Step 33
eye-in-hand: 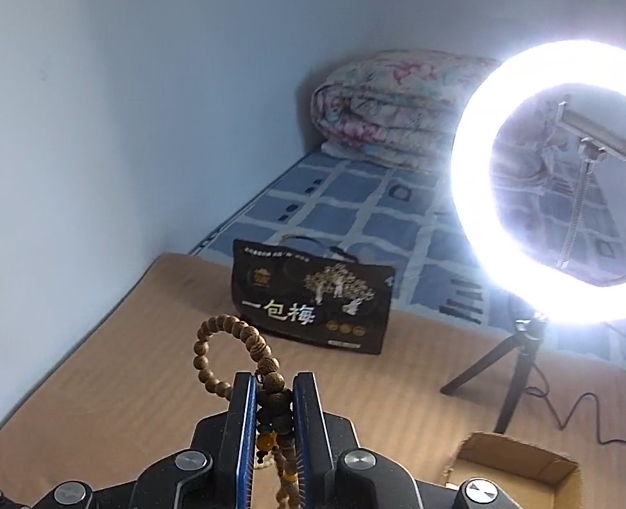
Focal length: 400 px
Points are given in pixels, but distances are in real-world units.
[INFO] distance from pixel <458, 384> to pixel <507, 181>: 0.761 m
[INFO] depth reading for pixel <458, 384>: 0.501 m
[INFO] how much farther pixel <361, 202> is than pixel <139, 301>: 0.305 m
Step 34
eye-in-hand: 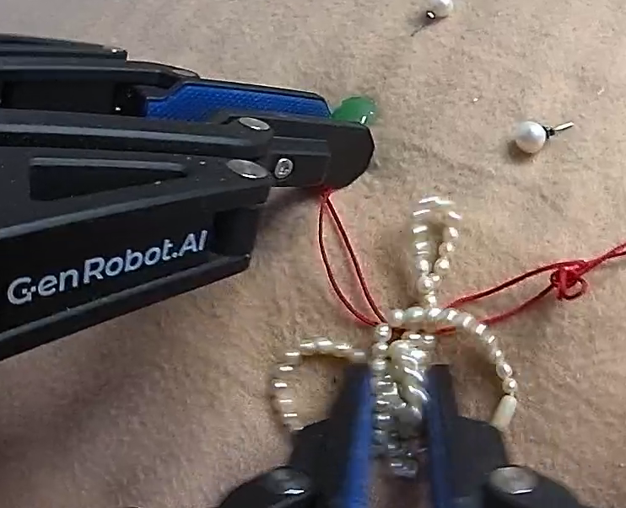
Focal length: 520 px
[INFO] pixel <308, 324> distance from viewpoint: 0.132 m
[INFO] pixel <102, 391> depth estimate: 0.141 m
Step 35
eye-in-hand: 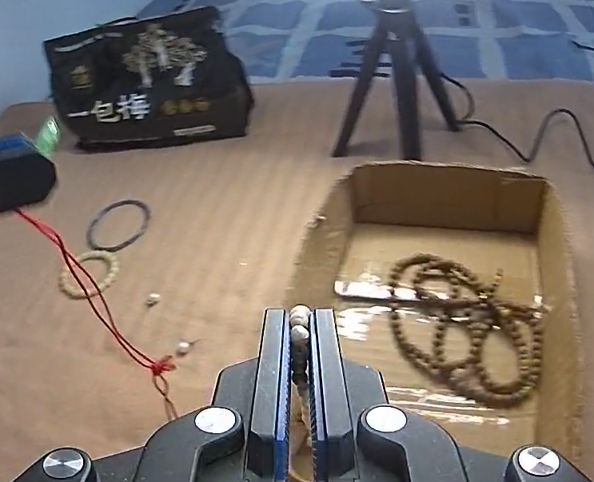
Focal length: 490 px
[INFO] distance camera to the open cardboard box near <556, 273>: 0.303 m
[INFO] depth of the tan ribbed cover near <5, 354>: 0.395 m
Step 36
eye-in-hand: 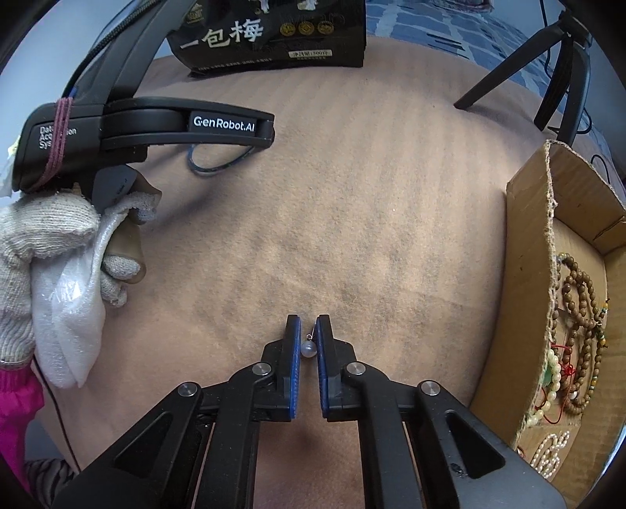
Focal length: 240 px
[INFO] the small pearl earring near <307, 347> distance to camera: 0.119 m
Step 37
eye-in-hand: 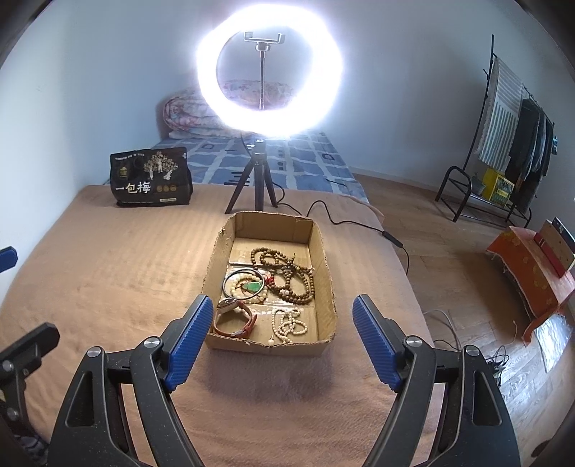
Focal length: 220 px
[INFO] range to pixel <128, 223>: 0.456 m
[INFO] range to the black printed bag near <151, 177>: 0.486 m
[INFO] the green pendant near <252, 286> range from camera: 0.361 m
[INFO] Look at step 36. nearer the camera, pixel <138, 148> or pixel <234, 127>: pixel <138, 148>
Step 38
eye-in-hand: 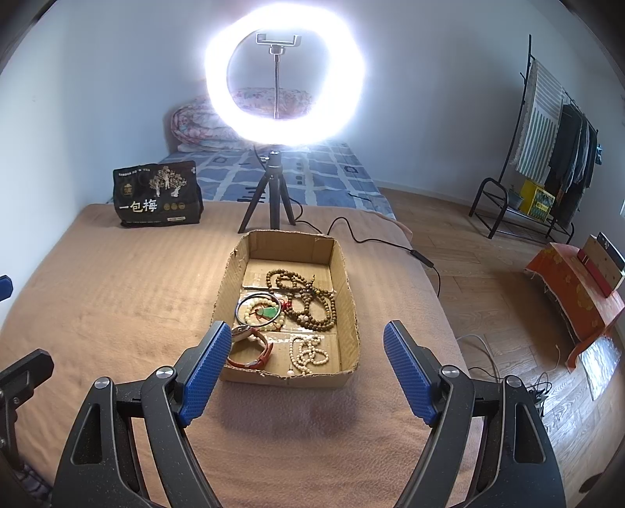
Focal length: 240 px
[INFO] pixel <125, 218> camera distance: 0.476 m
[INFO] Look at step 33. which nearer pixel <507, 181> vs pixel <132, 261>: pixel <132, 261>
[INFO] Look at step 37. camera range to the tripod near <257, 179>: 0.445 m
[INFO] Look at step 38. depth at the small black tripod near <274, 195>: 0.442 m
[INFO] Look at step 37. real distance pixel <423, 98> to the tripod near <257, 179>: 1.797 m
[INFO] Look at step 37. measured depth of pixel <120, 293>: 0.311 m
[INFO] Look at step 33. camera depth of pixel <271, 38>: 0.927 m
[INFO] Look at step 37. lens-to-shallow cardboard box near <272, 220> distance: 0.439 m
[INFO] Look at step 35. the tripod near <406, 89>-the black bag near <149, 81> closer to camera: the tripod
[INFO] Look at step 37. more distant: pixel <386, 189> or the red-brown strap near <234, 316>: pixel <386, 189>
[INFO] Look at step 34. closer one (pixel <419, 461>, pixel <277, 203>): pixel <419, 461>
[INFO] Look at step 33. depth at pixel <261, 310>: 0.590 m
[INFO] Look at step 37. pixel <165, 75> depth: 0.879 m
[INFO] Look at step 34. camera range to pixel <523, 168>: 0.132 m
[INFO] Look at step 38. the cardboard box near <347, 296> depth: 0.338 m
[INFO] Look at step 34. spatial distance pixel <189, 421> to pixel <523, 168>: 0.113 m
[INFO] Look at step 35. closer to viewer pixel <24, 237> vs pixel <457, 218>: pixel <457, 218>
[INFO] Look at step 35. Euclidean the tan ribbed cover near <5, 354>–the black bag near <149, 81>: 0.329 m
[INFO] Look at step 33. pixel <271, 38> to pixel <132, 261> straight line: 0.669 m
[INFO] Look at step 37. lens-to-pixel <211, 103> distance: 0.354 m
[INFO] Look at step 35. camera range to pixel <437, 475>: 0.067 m
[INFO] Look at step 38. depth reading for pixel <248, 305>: 0.365 m
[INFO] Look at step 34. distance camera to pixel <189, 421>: 0.130 m
